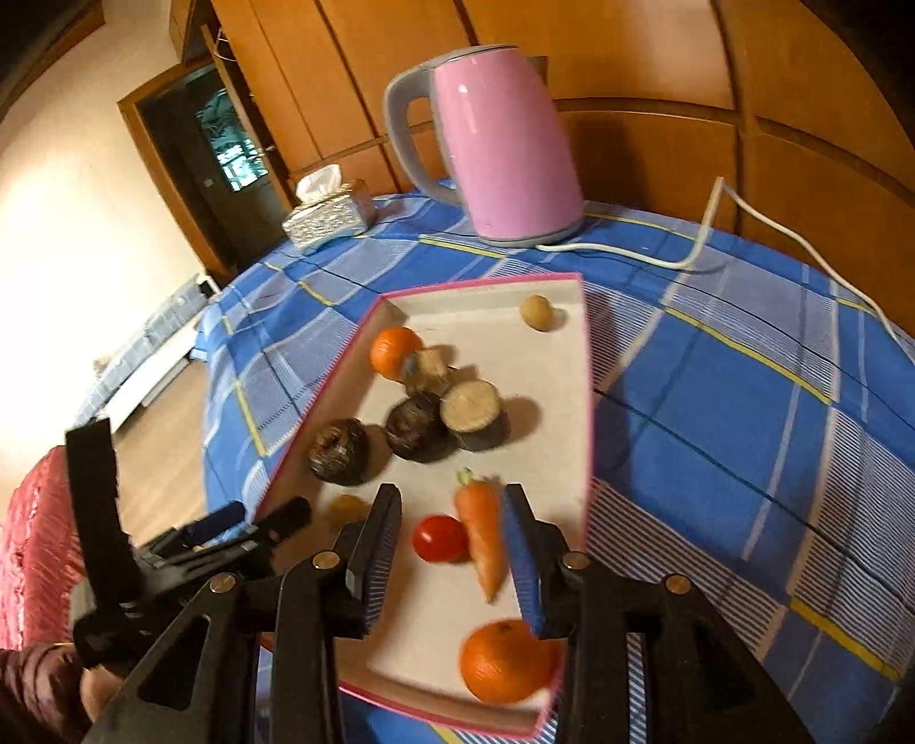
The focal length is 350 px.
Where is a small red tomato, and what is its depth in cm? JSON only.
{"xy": [440, 538], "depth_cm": 15.8}
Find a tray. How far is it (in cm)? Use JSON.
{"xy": [405, 667], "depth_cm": 13.7}
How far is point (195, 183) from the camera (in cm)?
269.7
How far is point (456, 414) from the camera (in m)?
0.202
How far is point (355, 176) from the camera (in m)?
0.862
